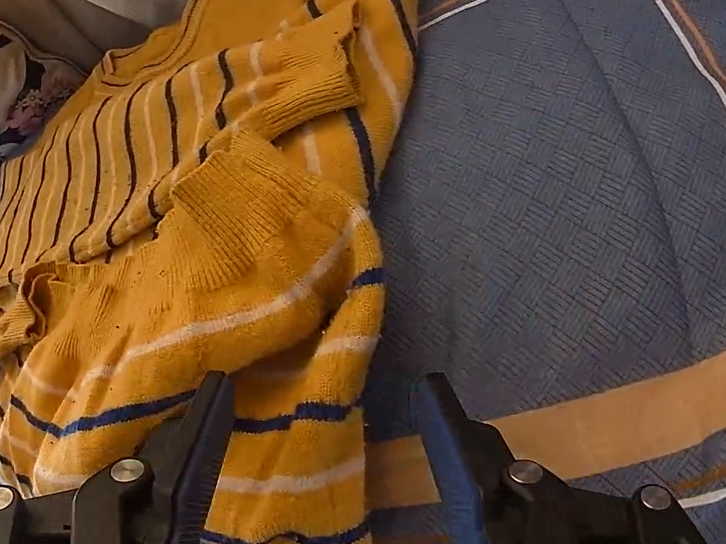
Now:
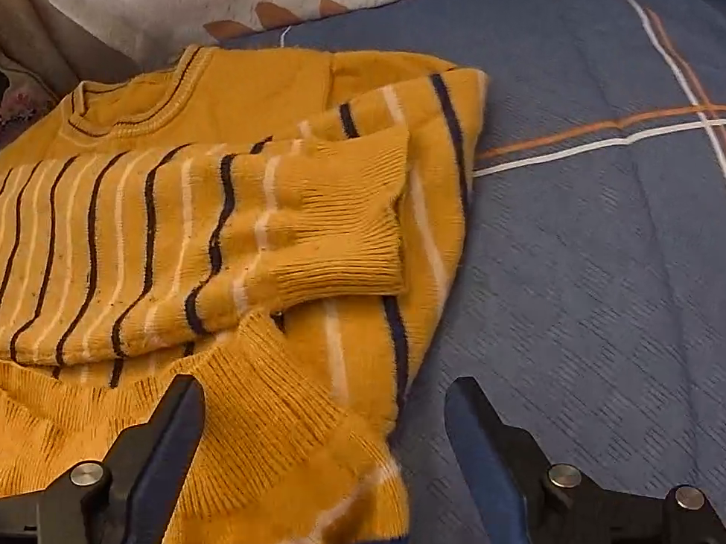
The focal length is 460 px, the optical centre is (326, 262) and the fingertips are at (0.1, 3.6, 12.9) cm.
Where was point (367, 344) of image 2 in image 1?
[336, 142]
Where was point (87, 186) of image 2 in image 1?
[121, 110]
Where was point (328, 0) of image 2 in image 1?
out of view
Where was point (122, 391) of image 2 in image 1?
[159, 240]
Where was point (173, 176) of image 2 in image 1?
[184, 78]
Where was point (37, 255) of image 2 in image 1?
[87, 179]
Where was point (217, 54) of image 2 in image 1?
out of view
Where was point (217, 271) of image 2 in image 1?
[223, 128]
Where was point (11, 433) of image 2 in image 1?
[71, 306]
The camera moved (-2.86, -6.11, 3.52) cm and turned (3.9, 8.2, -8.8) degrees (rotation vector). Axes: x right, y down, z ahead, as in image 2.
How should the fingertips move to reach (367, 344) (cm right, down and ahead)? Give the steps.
Match in image 1: (336, 142)
Lens distortion: small
Without the rotation = (336, 142) rotated by (-3.9, -8.2, 8.8) degrees = (286, 172)
Shift in y = 172 - 344 = -172 px
Pixels from centre = 172 - 262 = -90 px
Depth = (focal length * move down - pixels from centre * move ahead) / shift = (460 * (-6.11) - (-90) * 3.52) / (-172) = (-2810.6 - (-316.8)) / (-172) = -2493.8 / (-172) = 14.5 cm
Right of the camera = (x - centre x) * depth / focal length = (367 - 326) * 14.5 / 460 = 1.3 cm
Down from the camera = (y - centre y) * depth / focal length = (344 - 262) * 14.5 / 460 = 2.6 cm
From the fingertips = (right, down, depth) - fingertips = (1.3, 2.6, 14.5) - (0.1, 3.6, 12.9) = (1.2, -1.0, 1.6) cm
Is that point where the fingertips would close? no
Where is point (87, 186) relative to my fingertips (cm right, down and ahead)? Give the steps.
Match in image 1: (121, 110)
Lens distortion: too large to triangulate
Estimated depth ≈ 21.0 cm
Right of the camera ≈ -12.2 cm
Down from the camera ≈ -3.9 cm
From the fingertips = (right, down, depth) - fingertips = (-12.2, -3.9, 21.0) - (0.1, 3.6, 12.9) = (-12.3, -7.5, 8.1) cm
Is that point where the fingertips would close? no
